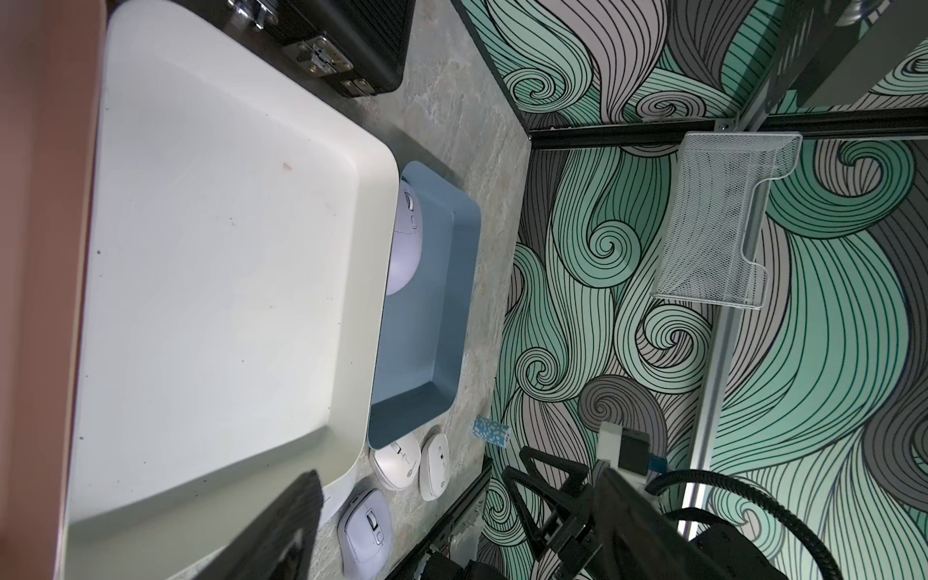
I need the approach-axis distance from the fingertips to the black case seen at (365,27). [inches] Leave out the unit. 7.7
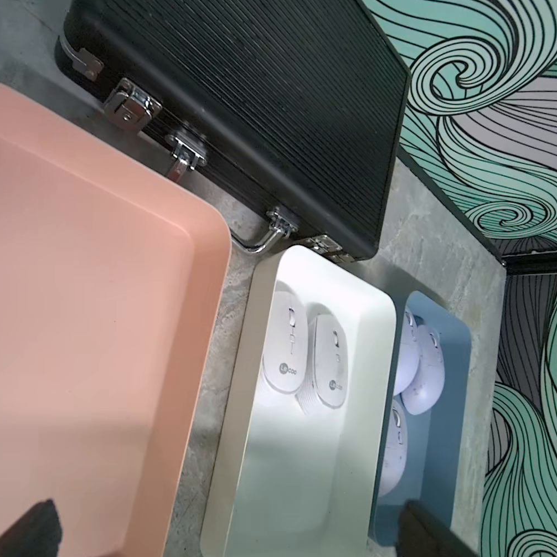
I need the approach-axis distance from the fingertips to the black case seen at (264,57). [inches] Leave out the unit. 10.1
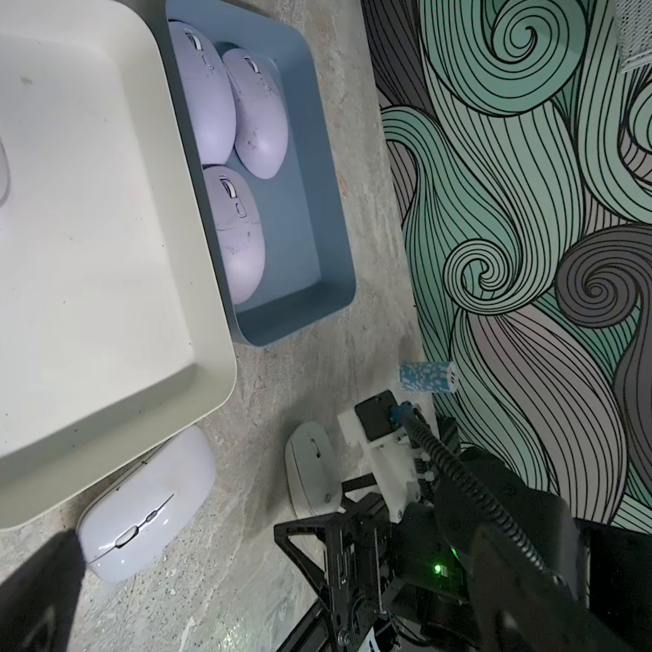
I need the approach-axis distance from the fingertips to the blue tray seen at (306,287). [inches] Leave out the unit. 14.1
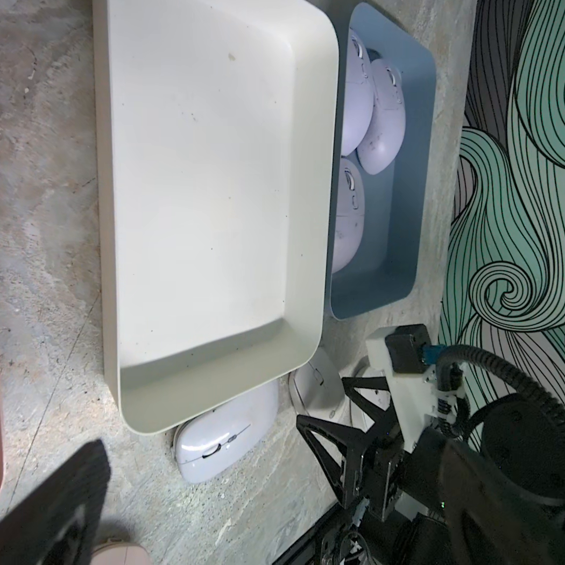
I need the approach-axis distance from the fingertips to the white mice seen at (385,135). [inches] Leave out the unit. 12.8
